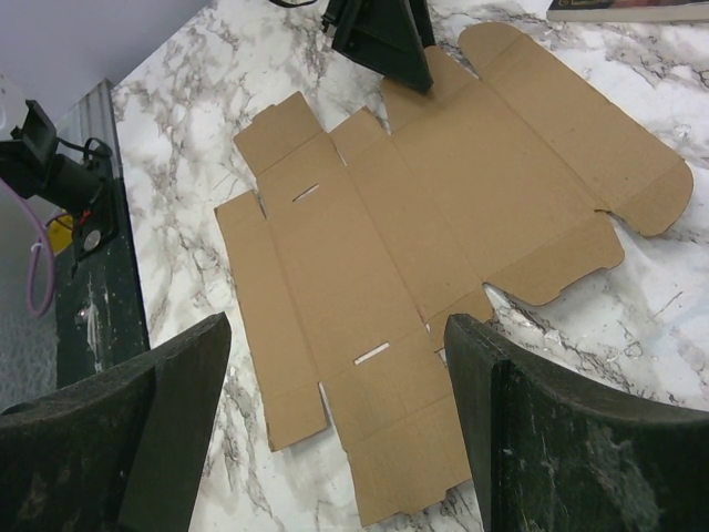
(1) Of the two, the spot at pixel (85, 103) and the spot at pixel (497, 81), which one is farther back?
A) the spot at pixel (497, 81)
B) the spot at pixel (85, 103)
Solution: B
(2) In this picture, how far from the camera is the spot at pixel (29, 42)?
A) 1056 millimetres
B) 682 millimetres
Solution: B
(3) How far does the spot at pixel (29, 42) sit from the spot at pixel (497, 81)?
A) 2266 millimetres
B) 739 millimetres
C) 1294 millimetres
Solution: B
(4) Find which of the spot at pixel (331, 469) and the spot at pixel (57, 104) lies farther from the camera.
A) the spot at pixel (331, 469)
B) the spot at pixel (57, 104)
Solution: B
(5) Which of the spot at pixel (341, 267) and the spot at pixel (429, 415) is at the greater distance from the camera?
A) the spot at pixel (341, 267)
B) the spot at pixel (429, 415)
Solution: A
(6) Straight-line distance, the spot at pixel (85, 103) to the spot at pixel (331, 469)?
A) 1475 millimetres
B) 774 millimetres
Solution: B
